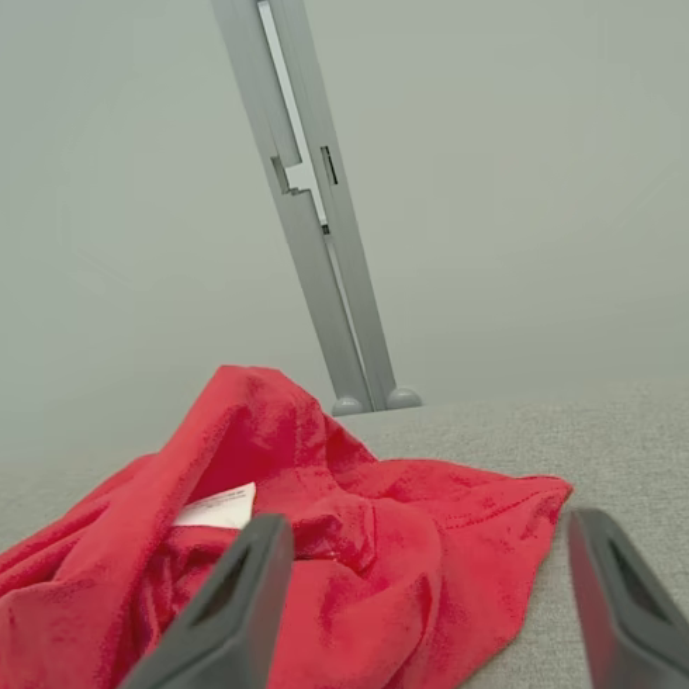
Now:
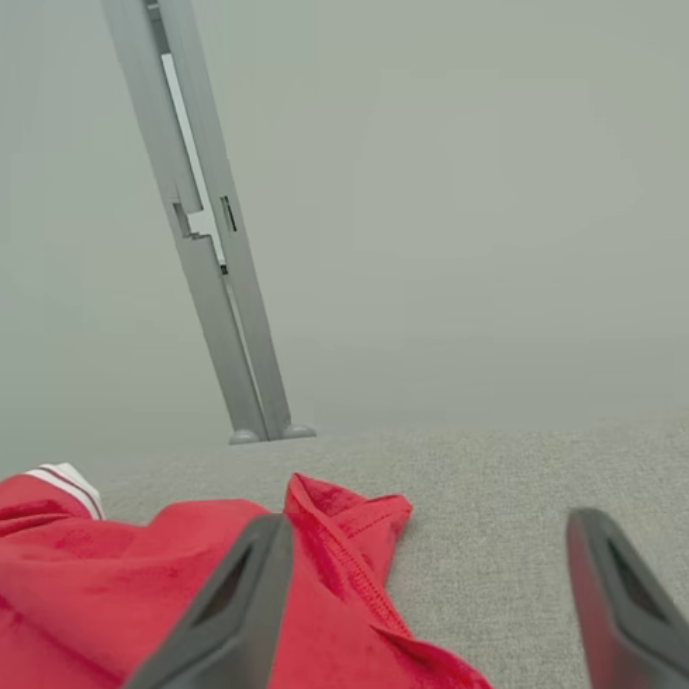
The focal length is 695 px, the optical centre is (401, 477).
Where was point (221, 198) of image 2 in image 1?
[321, 149]
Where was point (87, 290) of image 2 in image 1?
[186, 256]
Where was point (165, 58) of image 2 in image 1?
[262, 5]
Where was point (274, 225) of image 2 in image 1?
[378, 176]
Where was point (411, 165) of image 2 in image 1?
[528, 98]
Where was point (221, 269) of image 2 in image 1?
[322, 229]
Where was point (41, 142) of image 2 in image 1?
[134, 101]
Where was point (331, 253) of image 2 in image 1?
[439, 203]
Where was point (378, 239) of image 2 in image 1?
[491, 185]
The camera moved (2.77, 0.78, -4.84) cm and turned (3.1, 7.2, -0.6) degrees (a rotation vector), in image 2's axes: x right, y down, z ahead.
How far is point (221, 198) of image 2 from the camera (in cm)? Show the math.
Same point in image 1: (321, 149)
Lens distortion: small
Corrected for the turn = (321, 149) rotated by (-3.1, -7.2, 0.6) degrees = (237, 186)
Disparity in x = 237 - 221 = 16 px
Pixels from centre = 237 - 401 = -164 px
Depth = (focal length · move right - pixels from centre · move ahead) / disparity = (695 · 2.77 - (-164) · (-4.84)) / 16 = (1925.15 - 793.76) / 16 = 1131.39 / 16 = 70.7 cm
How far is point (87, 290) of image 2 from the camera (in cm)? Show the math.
Same point in image 1: (186, 256)
Lens distortion: small
Corrected for the turn = (186, 256) rotated by (-3.1, -7.2, 0.6) degrees = (93, 284)
Disparity in x = 93 - 87 = 6 px, too small to triangulate
Depth by eye ≈ 76.5 cm
